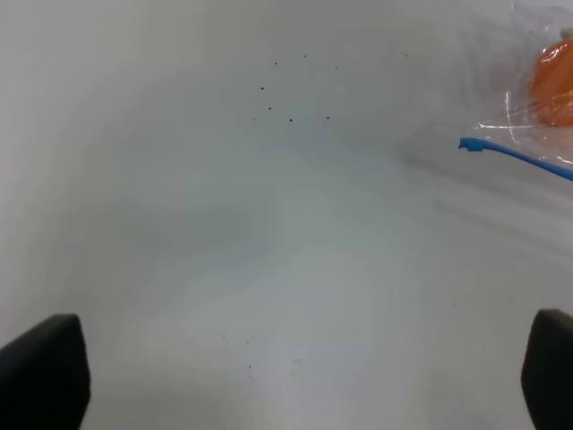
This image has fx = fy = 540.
What's the depth to the orange fruit at (553,82)?
a) 10 inches b) 19 inches c) 37 inches

b)

The spot at (215,51) nearer to the lens than the spot at (557,187)?
a) Yes b) No

b)

I need the actual distance from the spot at (215,51) to the spot at (453,341), not the on-screen one.
a) 13 inches b) 9 inches

a)

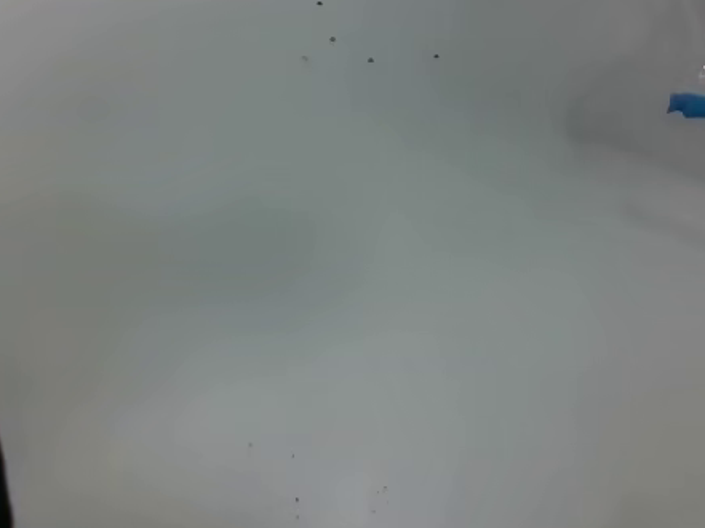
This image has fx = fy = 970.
What's the depth to the spot at (45,21)?
a) 42 inches b) 19 inches

b)

I need the actual distance from the spot at (45,21) to the spot at (85,168), not the on-screen one.
a) 2 inches b) 3 inches c) 1 inch d) 4 inches

d)

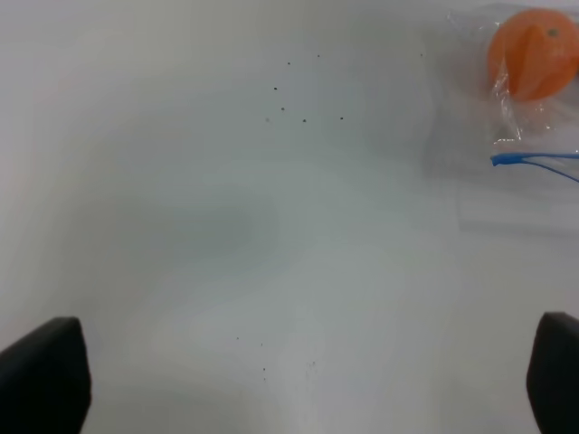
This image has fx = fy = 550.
What's the depth to the table at (227,227)?
a) 25 inches b) 17 inches c) 37 inches d) 11 inches

b)

I need the actual distance from the spot at (351,312) to the bag at (508,110), not the on-screen one.
a) 40 inches b) 9 inches c) 19 inches

b)

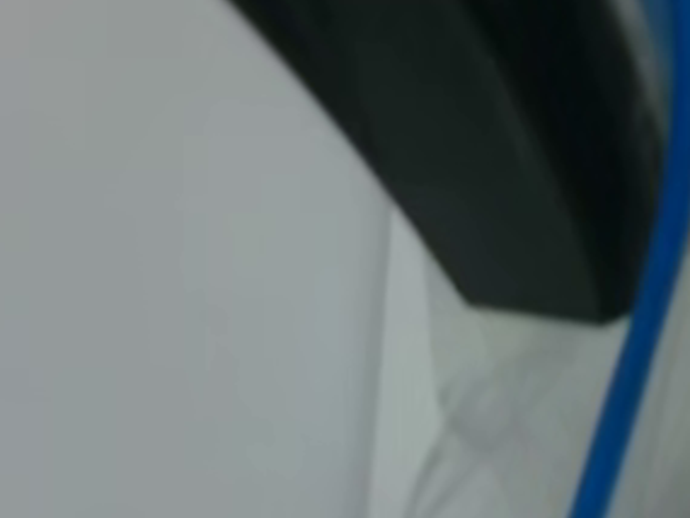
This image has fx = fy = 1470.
What's the depth to the spot at (286,434)?
a) 10 inches b) 5 inches c) 20 inches d) 40 inches

c)

I need the actual distance from the spot at (199,64) to the spot at (253,323), not the on-screen one.
a) 15 inches b) 7 inches c) 3 inches

c)

